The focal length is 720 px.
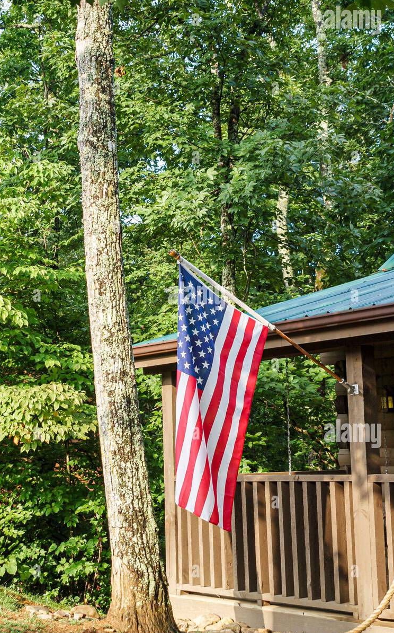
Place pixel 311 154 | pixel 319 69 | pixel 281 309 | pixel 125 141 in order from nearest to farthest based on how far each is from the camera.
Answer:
1. pixel 281 309
2. pixel 311 154
3. pixel 125 141
4. pixel 319 69

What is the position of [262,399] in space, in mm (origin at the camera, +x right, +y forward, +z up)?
(1239, 13711, -1581)

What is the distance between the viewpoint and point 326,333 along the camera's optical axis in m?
6.52

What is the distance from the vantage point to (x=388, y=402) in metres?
8.19

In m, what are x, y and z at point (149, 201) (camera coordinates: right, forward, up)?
(-0.98, 14.75, 2.33)

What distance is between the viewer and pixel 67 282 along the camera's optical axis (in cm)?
1339

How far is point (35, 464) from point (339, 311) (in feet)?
24.7

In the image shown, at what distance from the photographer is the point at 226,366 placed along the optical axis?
607 cm

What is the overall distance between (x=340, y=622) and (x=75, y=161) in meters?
12.7

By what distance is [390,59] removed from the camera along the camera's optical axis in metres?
14.8

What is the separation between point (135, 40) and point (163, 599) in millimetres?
10878

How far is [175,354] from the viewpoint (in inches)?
311

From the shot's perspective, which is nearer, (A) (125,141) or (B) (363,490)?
(B) (363,490)

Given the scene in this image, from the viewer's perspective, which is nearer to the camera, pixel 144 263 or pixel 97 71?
pixel 97 71

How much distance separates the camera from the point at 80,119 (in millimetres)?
7053

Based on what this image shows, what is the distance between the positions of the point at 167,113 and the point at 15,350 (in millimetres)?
5112

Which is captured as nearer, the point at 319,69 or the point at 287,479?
the point at 287,479

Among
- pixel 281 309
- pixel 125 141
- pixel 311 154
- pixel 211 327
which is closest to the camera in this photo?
pixel 211 327

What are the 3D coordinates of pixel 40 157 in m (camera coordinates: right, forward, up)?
(-3.39, 15.71, 3.45)

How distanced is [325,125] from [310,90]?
14.3ft

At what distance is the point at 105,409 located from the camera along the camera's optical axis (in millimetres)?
6452

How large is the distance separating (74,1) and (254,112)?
31.4 ft

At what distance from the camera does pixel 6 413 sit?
9936 mm
